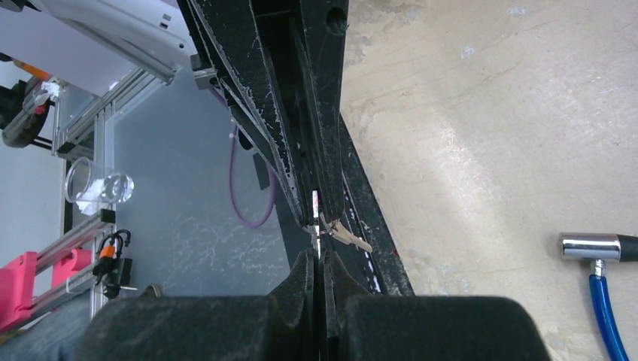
farther item, pixel (x=374, y=280) vs pixel (x=550, y=221): pixel (x=374, y=280)
farther item, pixel (x=527, y=294) vs pixel (x=128, y=222): pixel (x=128, y=222)
farther item, pixel (x=505, y=241) vs pixel (x=55, y=60): pixel (x=55, y=60)
distance pixel (x=55, y=60) to pixel (x=527, y=294): 110.4 centimetres
